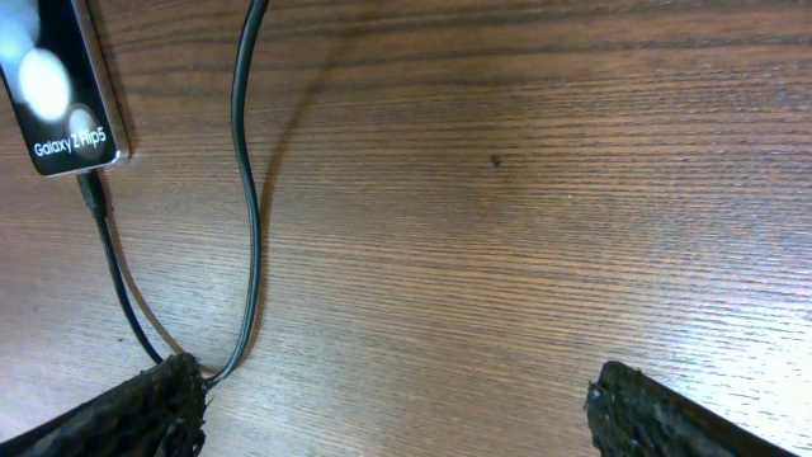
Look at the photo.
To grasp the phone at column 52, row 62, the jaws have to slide left.
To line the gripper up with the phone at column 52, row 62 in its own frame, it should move 175 mm to the left and 61 mm up.
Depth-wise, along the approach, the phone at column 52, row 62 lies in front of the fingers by 145 mm.
